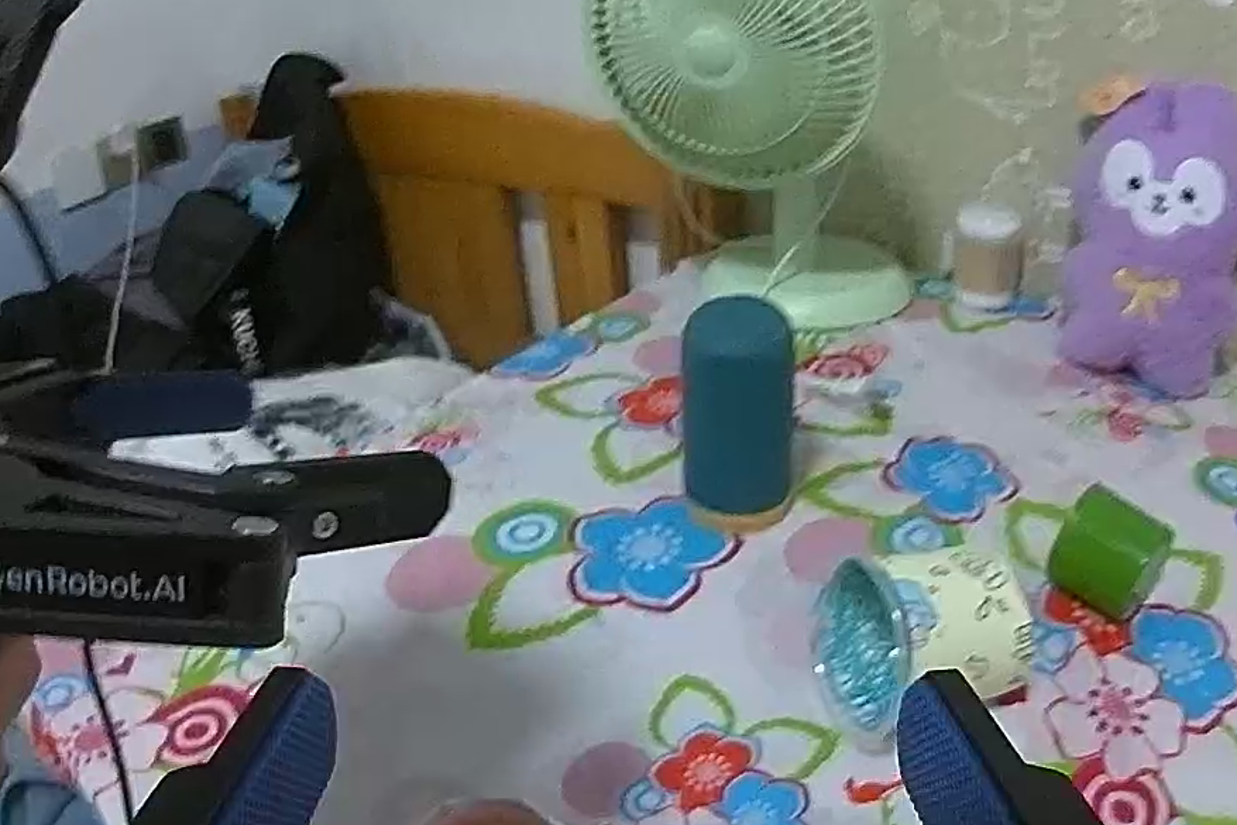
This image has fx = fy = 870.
Query: Which horizontal direction in the image must a gripper holding the purple plush go to deliver it to the green fan, right or left?
Result: left
Query: If the lens is focused on the green cup, should I tell the photographer to turn the focus nearer or farther to sharpen the green fan?
Result: farther
Query: Which of the tall teal cylinder located at (735, 408) or the green cup has the larger y coordinate if y increases upward in the image?
Result: the tall teal cylinder
Query: With pixel x growing to the right, is the x of the green cup minus the x of the tall teal cylinder located at (735, 408) positive or negative?
Result: positive
Query: Along the image's horizontal, which way should someone push the purple plush to move it toward the green fan, right or left?
Result: left
Query: If you crop this photo from the top edge downward, is the purple plush the last of the two to be cut away, compared with the green fan?
Result: yes
